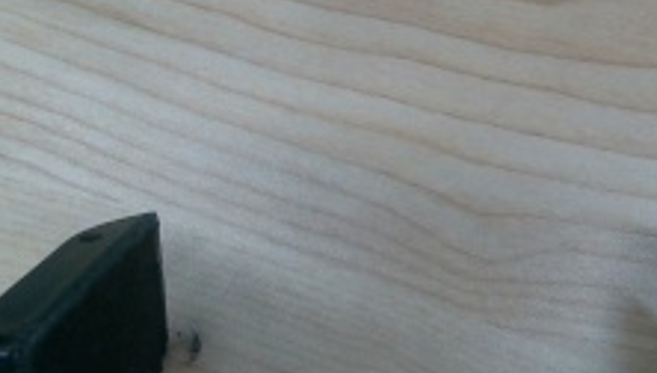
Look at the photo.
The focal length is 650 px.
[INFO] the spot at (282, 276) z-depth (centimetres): 10.9
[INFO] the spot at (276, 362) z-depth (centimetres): 10.1
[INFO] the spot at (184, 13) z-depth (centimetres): 14.1
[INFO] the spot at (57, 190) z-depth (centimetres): 12.0
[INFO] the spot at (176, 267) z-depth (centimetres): 11.1
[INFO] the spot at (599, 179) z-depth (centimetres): 11.6
